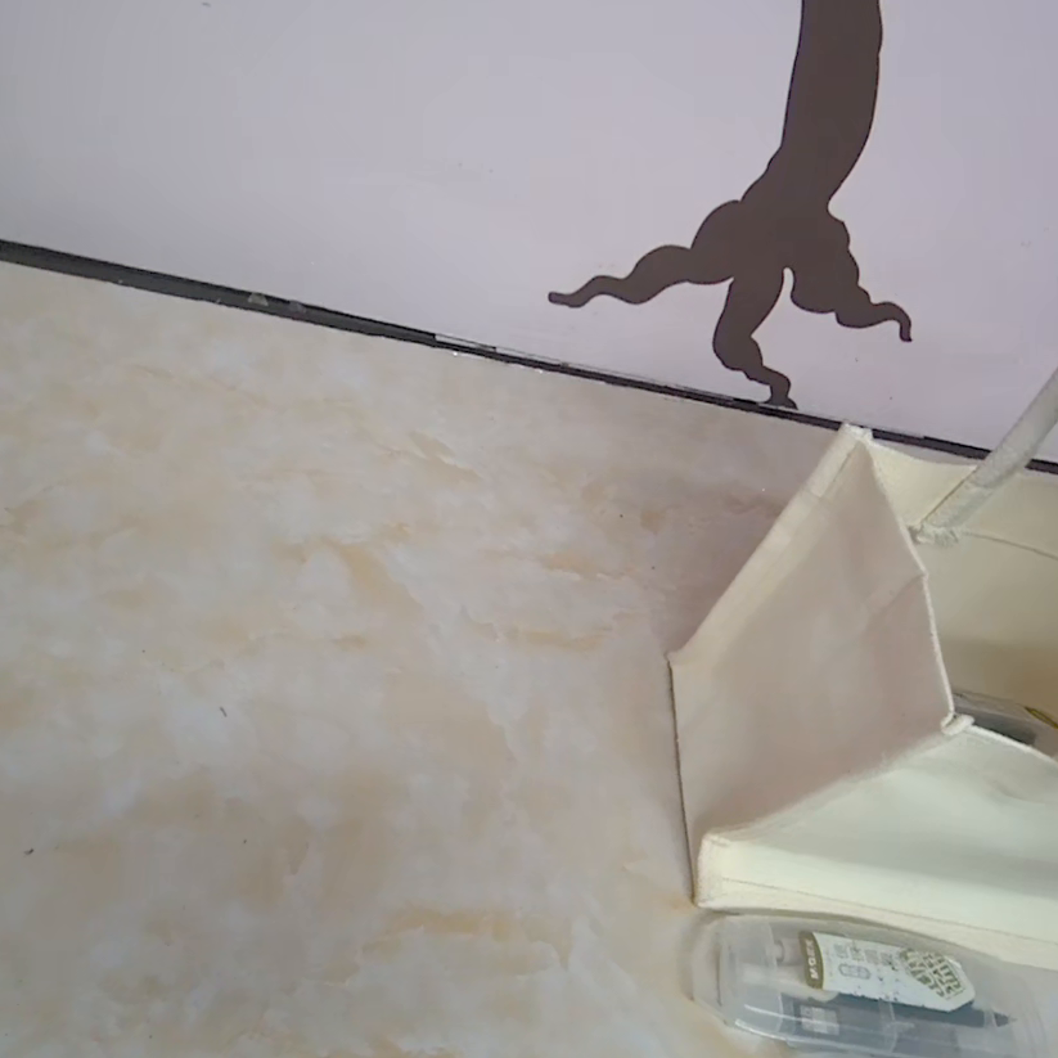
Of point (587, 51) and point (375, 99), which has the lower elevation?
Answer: point (375, 99)
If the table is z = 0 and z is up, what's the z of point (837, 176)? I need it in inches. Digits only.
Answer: 4.8
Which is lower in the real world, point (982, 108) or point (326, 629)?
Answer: point (326, 629)
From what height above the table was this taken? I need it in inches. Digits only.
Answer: 12.6
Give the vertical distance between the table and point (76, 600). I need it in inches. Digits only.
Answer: 0.0
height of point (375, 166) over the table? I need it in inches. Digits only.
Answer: 3.0
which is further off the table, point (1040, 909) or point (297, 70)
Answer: point (297, 70)
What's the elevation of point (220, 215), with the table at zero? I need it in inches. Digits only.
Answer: 1.2
